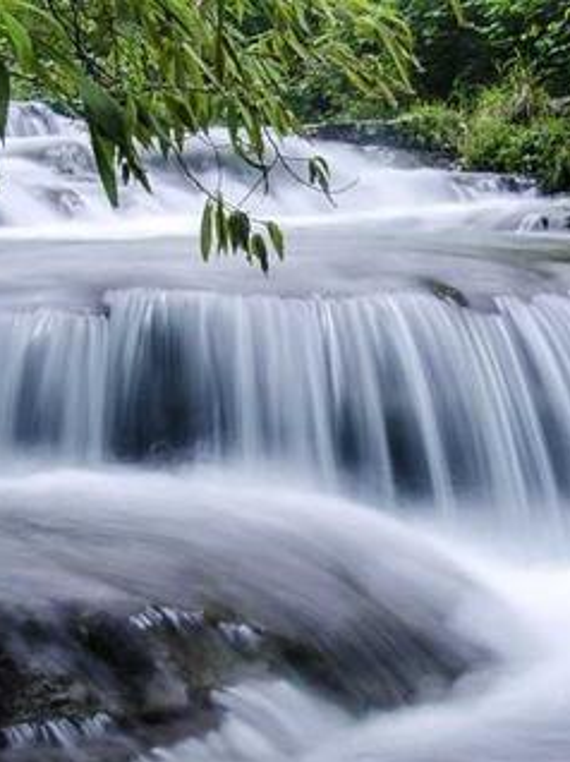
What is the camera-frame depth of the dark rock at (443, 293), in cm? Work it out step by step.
Opposite edges: (421, 281), (470, 302)
True span across the view ≈ 19.9 cm
Apparent span = √((470 − 421)² + (302 − 281)²) = 53 px
Focal length ≈ 1390 px
Depth = focal length × true span / apparent span = 1390 × 19.9 / 53 = 521.9 cm
